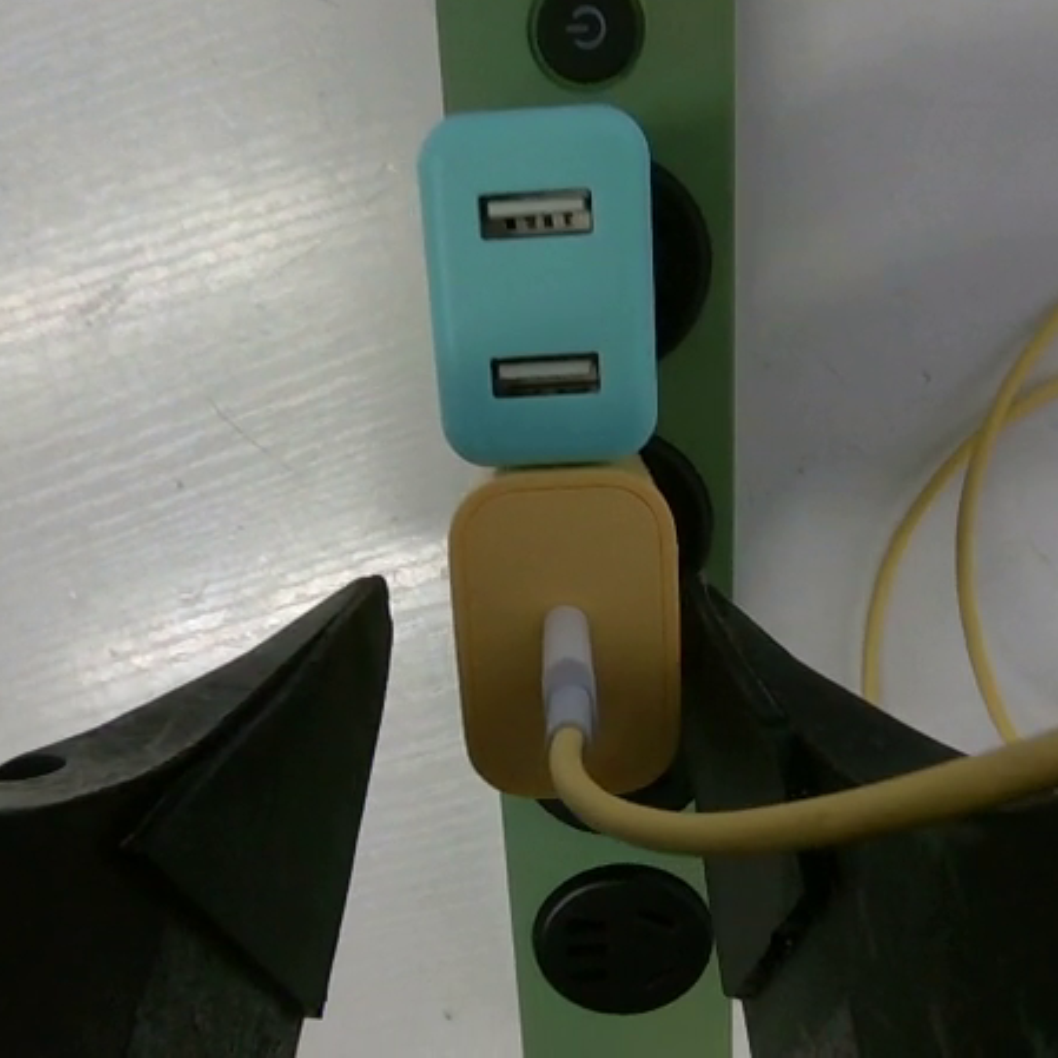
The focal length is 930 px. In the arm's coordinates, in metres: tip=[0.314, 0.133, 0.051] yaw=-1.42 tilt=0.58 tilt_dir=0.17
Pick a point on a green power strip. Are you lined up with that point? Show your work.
Green power strip: at (557, 15)
Going straight down, the gripper lands at: (530, 602)
Error right in the image ≈ 0.004 m
Error up in the image ≈ 0.087 m
Image right, in the arm's axes = (cos(yaw), sin(yaw)) = (cos(-1.42), sin(-1.42)) = (0.150, -0.989)
Image up, in the arm's axes = (-sin(yaw), cos(yaw)) = (0.989, 0.150)
Move = error right × image right + error up × image up = 0.004 × (0.150, -0.989) + 0.087 × (0.989, 0.150) = (0.087, 0.009) m
Target = tip + move = (0.314, 0.133) + (0.087, 0.009) = (0.401, 0.142) m
Length of the move = √(0.087² + 0.009²) = 0.087 m
Lined up (within 0.02 m)? 0.087 ≥ 0.02, so no
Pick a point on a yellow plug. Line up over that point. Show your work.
Yellow plug: at (578, 538)
Going straight down, the gripper lands at: (530, 602)
Error right in the image ≈ 0.008 m
Error up in the image ≈ 0.022 m
Image right, in the arm's axes = (cos(yaw), sin(yaw)) = (cos(-1.42), sin(-1.42)) = (0.150, -0.989)
Image up, in the arm's axes = (-sin(yaw), cos(yaw)) = (0.989, 0.150)
Move = error right × image right + error up × image up = 0.008 × (0.150, -0.989) + 0.022 × (0.989, 0.150) = (0.023, -0.005) m
Target = tip + move = (0.314, 0.133) + (0.023, -0.005) = (0.337, 0.128) m
Length of the move = √(0.023² + (-0.005)²) = 0.024 m
Lined up before the move (within 0.02 m)? 0.024 ≥ 0.02, so no
